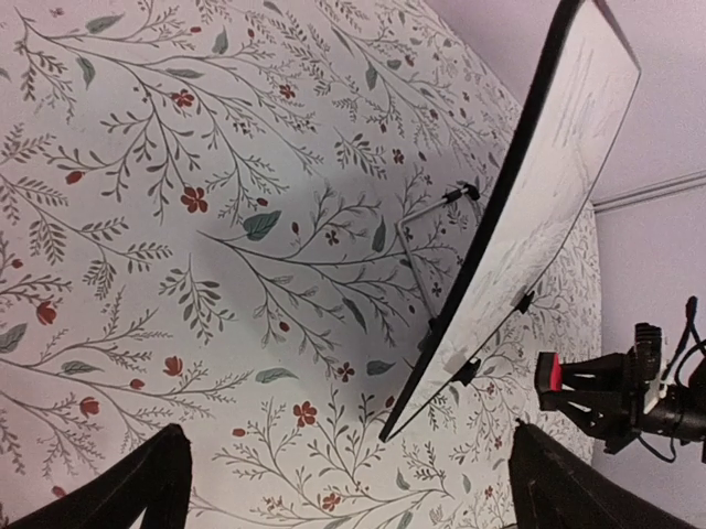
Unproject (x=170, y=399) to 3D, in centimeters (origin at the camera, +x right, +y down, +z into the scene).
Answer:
(-10.5, 8.2, 19.4)

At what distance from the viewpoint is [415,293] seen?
0.339 meters

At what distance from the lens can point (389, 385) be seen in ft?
0.989

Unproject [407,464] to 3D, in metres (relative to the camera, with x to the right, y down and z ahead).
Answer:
(0.051, 0.182, 0.298)

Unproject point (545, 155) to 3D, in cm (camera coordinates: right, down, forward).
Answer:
(8.1, -4.3, 13.7)

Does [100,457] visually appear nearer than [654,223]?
Yes

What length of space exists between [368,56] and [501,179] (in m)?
0.307

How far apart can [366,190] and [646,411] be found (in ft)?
1.137

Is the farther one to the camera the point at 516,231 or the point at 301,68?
the point at 301,68

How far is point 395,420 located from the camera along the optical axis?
22.6cm

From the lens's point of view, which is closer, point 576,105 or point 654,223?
point 576,105

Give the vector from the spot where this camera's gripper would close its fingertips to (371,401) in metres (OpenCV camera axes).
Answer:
(0.017, 0.062, 0.192)

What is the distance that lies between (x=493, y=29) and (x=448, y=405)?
574 mm

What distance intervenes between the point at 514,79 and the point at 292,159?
1.767ft

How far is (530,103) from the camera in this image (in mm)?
103

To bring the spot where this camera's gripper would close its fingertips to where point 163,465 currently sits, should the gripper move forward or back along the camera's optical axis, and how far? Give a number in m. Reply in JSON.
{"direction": "back", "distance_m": 0.017}

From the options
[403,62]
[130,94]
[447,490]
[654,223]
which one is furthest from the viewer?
[654,223]

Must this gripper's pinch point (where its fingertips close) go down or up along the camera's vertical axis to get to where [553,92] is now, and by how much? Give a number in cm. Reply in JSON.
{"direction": "up", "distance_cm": 10.7}

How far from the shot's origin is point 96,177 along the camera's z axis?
0.611 ft

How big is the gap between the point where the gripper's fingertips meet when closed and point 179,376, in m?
0.148

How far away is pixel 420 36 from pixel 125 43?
379 mm

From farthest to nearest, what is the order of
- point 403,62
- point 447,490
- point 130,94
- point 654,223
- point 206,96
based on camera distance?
point 654,223 → point 403,62 → point 447,490 → point 206,96 → point 130,94

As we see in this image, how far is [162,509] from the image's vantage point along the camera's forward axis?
76 mm

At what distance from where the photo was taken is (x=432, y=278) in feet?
1.174

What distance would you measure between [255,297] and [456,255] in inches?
9.10

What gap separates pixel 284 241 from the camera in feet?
0.862

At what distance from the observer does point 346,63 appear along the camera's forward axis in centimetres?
33.8
